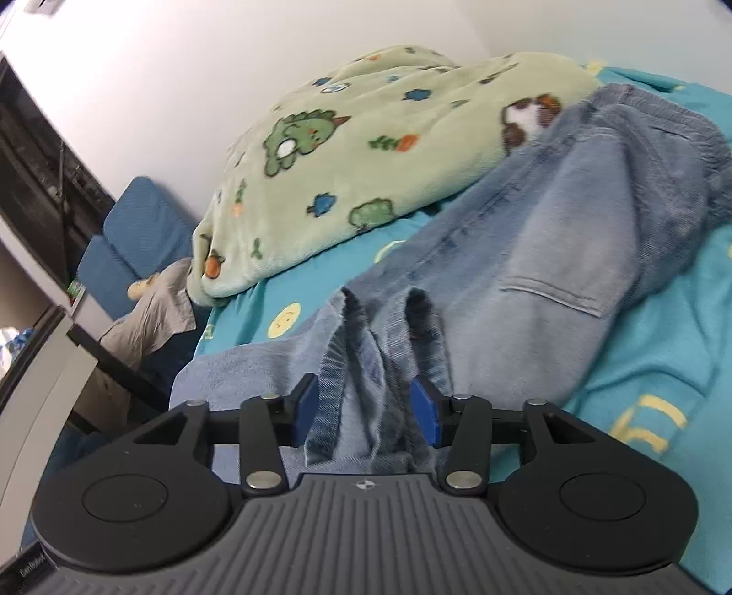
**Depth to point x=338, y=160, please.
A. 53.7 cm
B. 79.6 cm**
A

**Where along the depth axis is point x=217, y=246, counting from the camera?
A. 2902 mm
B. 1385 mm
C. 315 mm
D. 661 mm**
D

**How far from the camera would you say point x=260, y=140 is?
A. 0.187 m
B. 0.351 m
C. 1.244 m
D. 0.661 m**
D

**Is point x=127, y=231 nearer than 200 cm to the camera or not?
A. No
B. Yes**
B

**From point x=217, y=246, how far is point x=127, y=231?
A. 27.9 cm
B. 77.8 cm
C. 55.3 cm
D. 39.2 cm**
B

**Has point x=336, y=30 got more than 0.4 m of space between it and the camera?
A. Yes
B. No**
A

